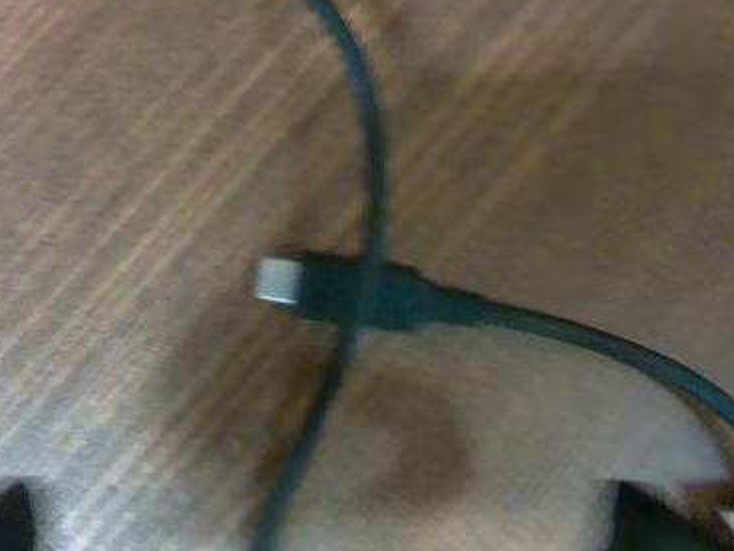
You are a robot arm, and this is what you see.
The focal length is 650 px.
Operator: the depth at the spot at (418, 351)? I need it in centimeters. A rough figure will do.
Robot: roughly 12 centimeters
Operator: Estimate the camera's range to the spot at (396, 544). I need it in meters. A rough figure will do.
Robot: roughly 0.12 meters
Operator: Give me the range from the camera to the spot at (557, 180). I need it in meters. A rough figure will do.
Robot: roughly 0.13 meters
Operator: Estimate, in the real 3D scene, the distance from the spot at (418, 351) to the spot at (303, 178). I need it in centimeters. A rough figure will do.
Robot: roughly 4 centimeters
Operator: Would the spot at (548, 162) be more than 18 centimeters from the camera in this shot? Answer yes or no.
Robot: no
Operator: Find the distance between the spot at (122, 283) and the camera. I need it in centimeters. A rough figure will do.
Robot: roughly 12 centimeters
